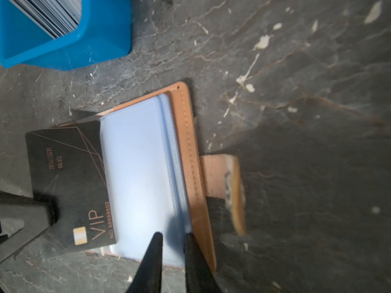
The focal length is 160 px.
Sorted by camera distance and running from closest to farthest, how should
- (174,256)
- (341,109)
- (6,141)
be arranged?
(341,109) < (174,256) < (6,141)

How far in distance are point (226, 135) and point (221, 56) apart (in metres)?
0.040

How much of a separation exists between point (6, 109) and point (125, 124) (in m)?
0.206

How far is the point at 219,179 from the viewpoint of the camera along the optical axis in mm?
94

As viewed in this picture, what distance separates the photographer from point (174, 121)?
0.098 meters

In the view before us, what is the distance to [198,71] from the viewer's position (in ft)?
0.313

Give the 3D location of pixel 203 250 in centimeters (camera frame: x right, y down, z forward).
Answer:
(0.4, 5.6, 9.5)

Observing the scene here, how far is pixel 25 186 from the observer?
0.170 metres

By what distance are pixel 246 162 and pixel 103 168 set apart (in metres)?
0.097

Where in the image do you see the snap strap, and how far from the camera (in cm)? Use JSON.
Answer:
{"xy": [216, 174], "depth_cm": 9.5}

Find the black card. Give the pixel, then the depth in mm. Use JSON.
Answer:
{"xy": [69, 182], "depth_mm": 109}

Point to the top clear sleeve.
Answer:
[137, 165]

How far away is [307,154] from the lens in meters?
0.082

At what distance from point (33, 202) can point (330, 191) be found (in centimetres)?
17.1

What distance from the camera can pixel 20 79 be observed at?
0.162 m

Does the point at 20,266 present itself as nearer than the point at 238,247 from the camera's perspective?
No

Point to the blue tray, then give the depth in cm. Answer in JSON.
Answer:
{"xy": [102, 40], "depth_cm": 8.7}

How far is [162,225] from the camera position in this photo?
9.9 centimetres

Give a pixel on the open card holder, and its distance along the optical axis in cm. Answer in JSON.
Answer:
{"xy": [194, 157], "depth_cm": 9.6}

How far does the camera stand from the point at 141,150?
10.3 cm

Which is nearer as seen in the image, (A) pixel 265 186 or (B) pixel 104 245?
(A) pixel 265 186

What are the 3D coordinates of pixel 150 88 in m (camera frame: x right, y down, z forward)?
(-0.031, -0.036, 0.107)
